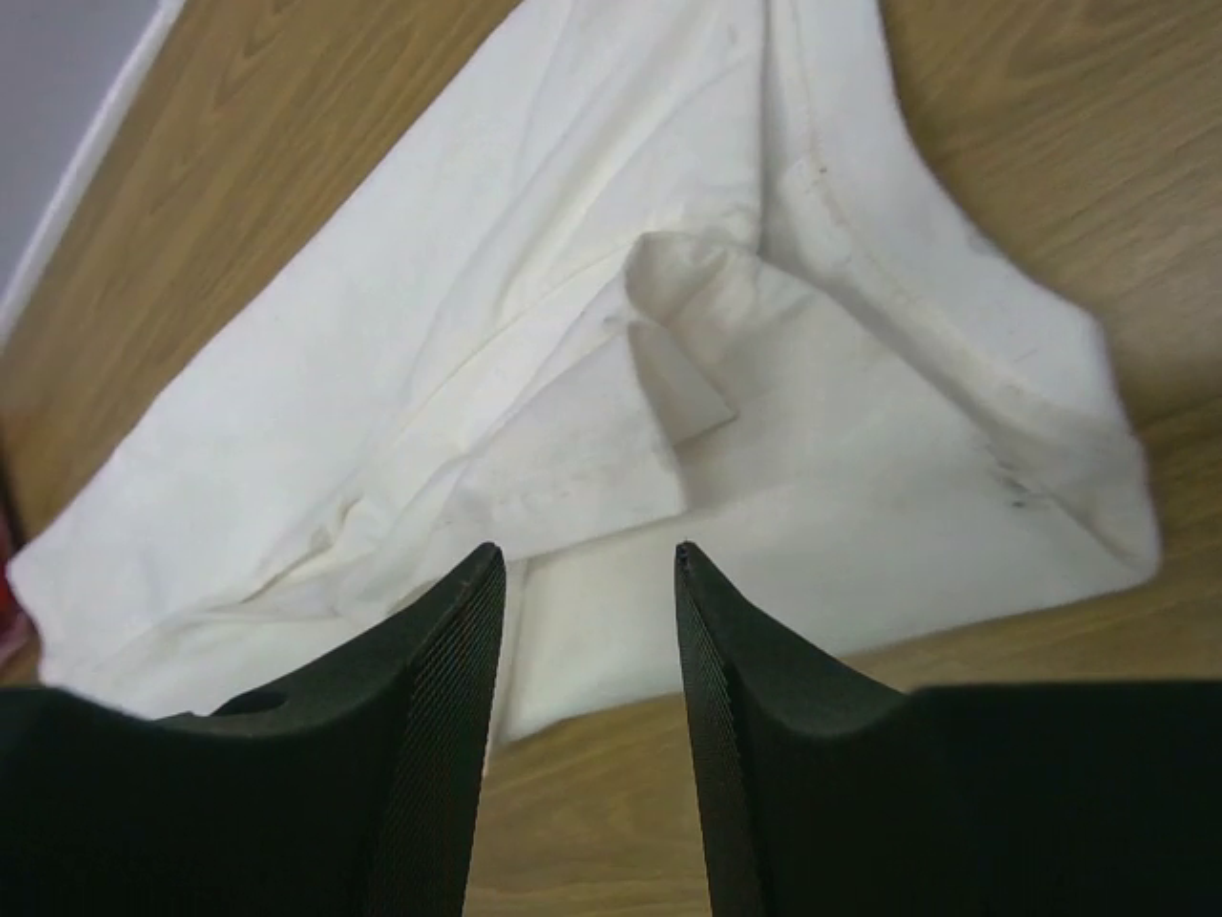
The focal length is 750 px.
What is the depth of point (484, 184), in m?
0.271
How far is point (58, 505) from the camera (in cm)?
54.9
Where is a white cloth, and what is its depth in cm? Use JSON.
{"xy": [655, 295], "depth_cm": 21.0}
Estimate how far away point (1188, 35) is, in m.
0.156
